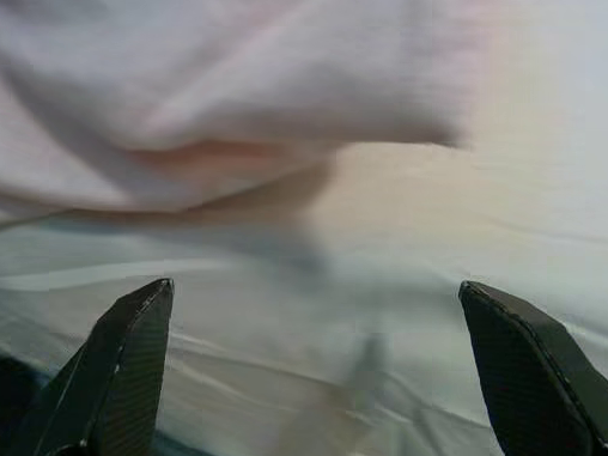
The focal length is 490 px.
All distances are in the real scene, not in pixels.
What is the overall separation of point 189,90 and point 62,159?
85 millimetres

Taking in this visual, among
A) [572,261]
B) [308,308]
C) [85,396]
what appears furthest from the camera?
[308,308]

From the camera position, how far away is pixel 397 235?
0.166 m

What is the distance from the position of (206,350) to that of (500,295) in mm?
138

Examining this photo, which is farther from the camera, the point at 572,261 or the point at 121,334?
the point at 572,261

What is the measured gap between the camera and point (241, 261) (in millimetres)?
185

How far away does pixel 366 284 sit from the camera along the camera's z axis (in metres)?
0.171

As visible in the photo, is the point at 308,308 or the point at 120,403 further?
the point at 308,308

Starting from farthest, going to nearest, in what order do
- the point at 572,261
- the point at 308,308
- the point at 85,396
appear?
the point at 308,308 → the point at 572,261 → the point at 85,396

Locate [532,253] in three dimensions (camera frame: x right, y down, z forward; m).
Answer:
(0.072, 0.008, 0.148)

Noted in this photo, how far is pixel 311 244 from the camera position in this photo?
0.174 m

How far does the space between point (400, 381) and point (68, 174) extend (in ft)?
0.468

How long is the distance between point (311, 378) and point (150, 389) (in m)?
0.116

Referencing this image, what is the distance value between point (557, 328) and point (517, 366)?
0.033 feet

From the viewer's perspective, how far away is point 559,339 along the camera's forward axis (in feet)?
0.268

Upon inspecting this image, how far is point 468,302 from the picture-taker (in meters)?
0.105

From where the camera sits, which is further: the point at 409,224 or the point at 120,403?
the point at 409,224

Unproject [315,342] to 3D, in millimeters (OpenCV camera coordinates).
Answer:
(5, 45, 185)

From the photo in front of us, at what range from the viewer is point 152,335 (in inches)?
3.55

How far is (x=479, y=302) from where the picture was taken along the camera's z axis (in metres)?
0.100

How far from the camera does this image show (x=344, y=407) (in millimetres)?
198

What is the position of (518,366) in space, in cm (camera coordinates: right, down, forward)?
(4.0, 2.5, 8.6)
